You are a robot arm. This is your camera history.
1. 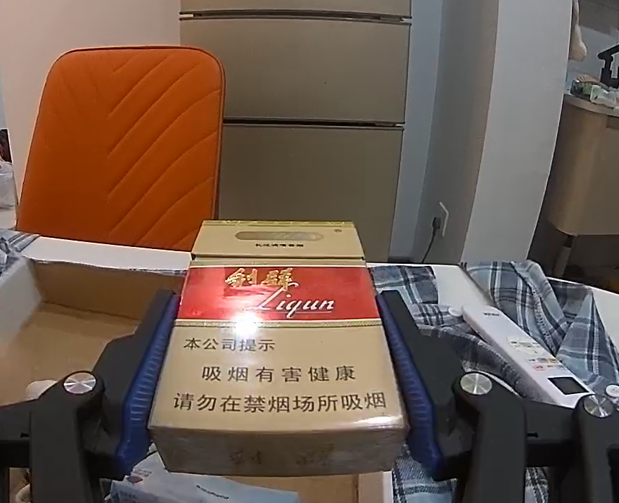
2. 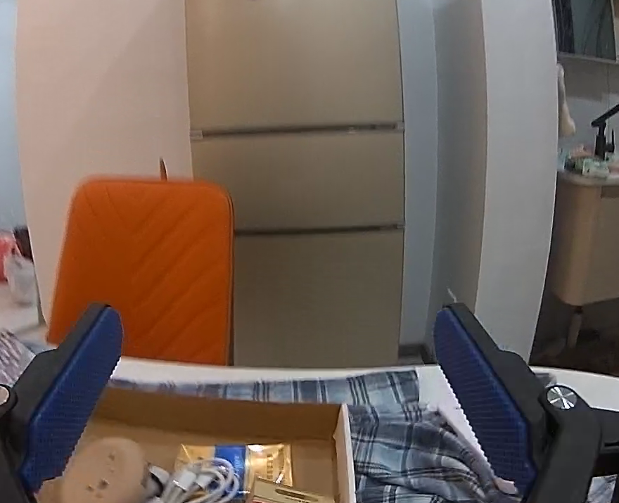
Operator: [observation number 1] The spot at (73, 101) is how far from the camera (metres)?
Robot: 0.547 m
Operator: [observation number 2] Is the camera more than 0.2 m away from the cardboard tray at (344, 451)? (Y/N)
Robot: Y
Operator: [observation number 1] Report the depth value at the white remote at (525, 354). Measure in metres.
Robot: 0.252 m
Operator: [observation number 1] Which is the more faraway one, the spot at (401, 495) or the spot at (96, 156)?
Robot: the spot at (96, 156)
